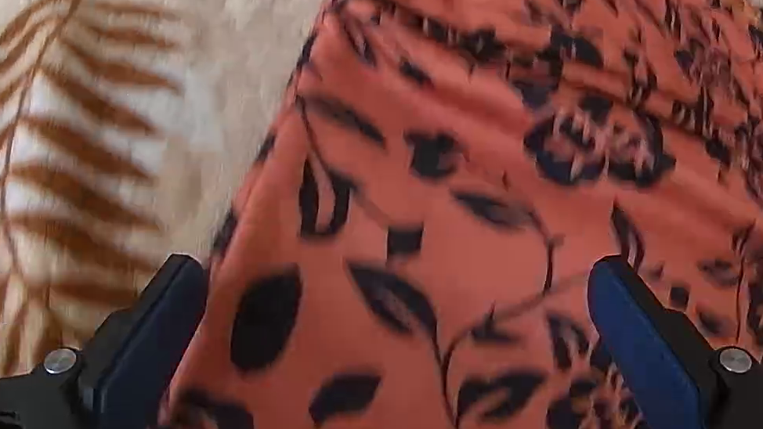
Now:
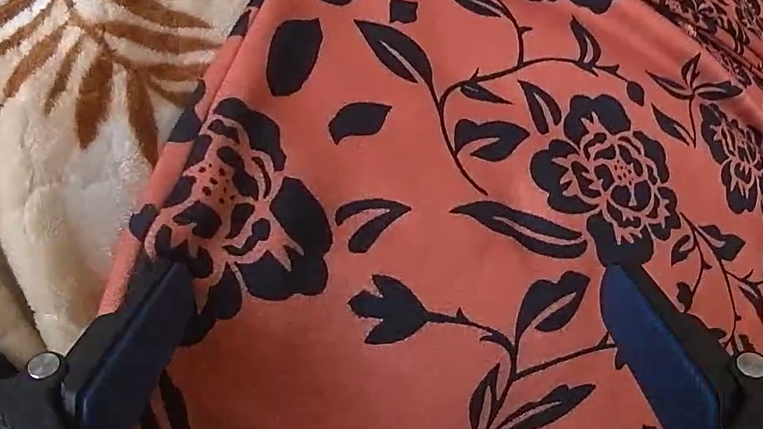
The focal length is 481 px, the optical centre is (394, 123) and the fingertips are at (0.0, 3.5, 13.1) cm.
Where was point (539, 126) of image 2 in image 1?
[560, 365]
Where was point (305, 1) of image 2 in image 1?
[281, 242]
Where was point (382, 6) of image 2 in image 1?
[378, 237]
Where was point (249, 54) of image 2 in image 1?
[212, 327]
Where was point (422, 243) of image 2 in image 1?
out of view
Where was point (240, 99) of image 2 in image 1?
[205, 387]
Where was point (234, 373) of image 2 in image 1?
out of view
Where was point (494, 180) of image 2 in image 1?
out of view
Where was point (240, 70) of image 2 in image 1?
[203, 349]
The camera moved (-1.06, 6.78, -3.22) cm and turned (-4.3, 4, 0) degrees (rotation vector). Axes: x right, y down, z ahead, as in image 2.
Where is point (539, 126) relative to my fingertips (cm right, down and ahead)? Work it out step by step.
Same point in image 1: (560, 365)
Lens distortion: too large to triangulate
Depth by eye ~ 17.6 cm
Right of the camera ~ 5.5 cm
Down from the camera ~ 0.1 cm
Offset = (right, down, depth) - fingertips = (5.5, 0.1, 17.6) - (0.0, 3.5, 13.1) = (5.5, -3.4, 4.5) cm
Is that point where the fingertips would close? no
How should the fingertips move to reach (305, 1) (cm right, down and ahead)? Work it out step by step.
Same point in image 1: (281, 242)
Lens distortion: small
With the camera's turn undone = (281, 242) rotated by (4.3, -4, 0) degrees = (247, 206)
Shift in y = 206 - 1 = 205 px
Pixels from centre = 206 - 123 = 83 px
Depth = (focal length * move down - pixels from centre * move ahead) / shift = (481 * 6.78 - 83 * (-3.22)) / 205 = (3261.18 - (-267.26)) / 205 = 3528.44 / 205 = 17.2 cm
Right of the camera ~ -3.3 cm
Down from the camera ~ -4.5 cm
Offset = (right, down, depth) - fingertips = (-3.3, -4.5, 17.2) - (0.0, 3.5, 13.1) = (-3.3, -8.0, 4.1) cm
Is that point where the fingertips would close? no
